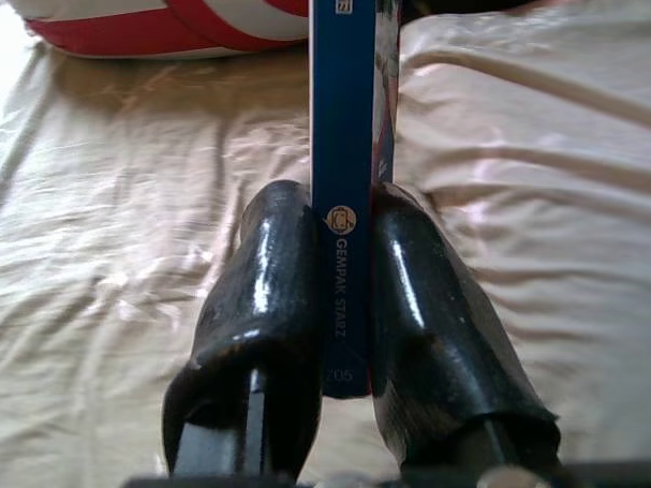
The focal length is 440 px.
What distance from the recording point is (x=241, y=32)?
615 millimetres

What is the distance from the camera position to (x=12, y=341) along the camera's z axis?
414 mm

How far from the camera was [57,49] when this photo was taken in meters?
0.671

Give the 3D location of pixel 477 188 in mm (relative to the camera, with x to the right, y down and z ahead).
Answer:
(145, -53, 408)

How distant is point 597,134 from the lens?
40.3 centimetres

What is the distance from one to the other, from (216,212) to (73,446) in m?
0.264

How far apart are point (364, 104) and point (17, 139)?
0.683 metres

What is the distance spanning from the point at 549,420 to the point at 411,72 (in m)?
0.520

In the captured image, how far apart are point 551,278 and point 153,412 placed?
1.153ft

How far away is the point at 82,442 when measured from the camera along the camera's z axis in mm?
363

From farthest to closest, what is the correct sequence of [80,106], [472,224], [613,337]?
[80,106], [472,224], [613,337]

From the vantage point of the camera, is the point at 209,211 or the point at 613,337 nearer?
the point at 613,337

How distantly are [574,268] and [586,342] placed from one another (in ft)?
0.189

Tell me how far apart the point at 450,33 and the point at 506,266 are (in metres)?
0.313

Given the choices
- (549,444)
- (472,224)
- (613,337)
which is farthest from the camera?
(472,224)

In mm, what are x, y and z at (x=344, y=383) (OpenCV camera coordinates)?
(4, 27, 82)

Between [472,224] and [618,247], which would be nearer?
[618,247]

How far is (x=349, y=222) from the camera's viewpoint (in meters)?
0.074

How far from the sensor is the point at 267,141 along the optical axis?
57.7 centimetres

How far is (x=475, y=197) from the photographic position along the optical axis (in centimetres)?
41.3

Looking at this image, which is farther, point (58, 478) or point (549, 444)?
point (58, 478)

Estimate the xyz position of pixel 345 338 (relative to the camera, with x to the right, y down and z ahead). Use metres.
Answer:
(0.004, 0.017, 0.080)

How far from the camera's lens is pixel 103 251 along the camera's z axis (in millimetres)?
474
